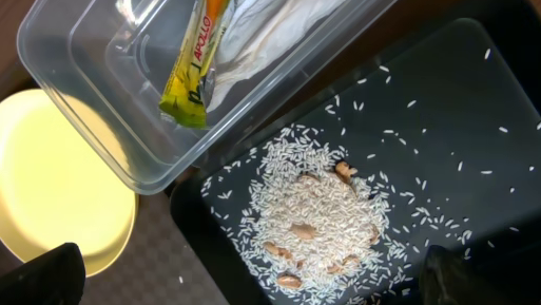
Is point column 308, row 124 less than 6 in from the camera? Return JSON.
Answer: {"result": false}
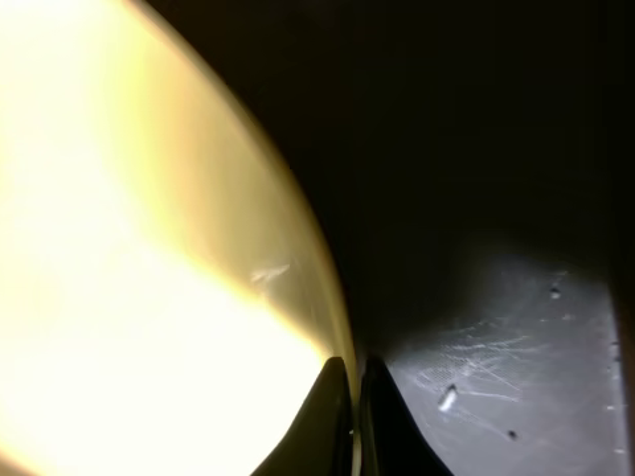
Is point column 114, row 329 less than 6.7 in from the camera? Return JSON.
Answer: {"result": true}
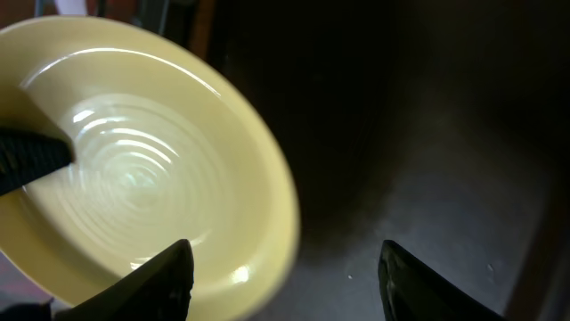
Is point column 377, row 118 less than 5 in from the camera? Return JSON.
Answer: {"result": false}
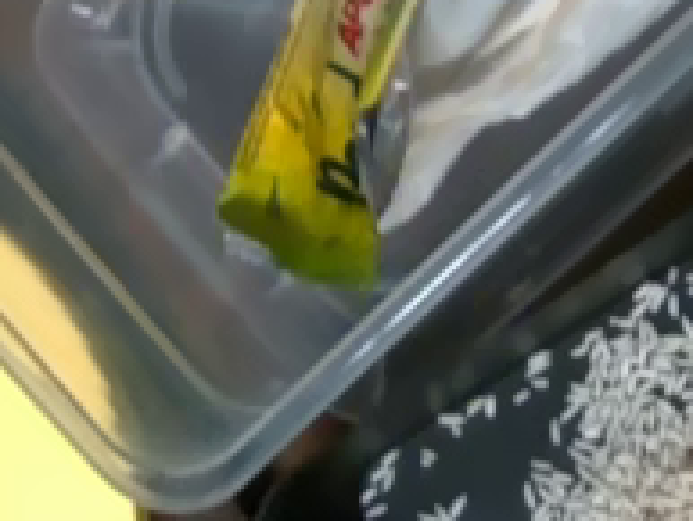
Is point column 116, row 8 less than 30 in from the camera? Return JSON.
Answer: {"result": true}
